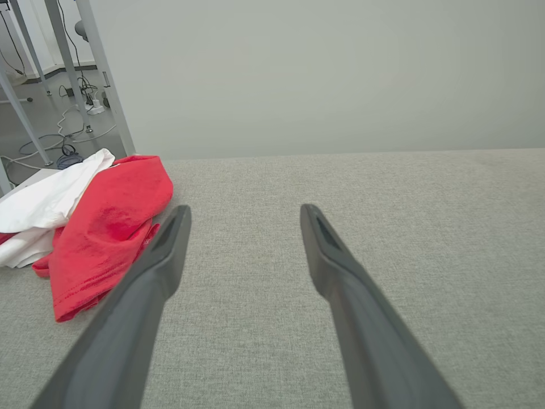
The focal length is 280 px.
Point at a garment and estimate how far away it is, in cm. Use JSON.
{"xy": [106, 234], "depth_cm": 26.6}
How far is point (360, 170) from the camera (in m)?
0.401
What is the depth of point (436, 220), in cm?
29.8
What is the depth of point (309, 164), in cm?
42.6
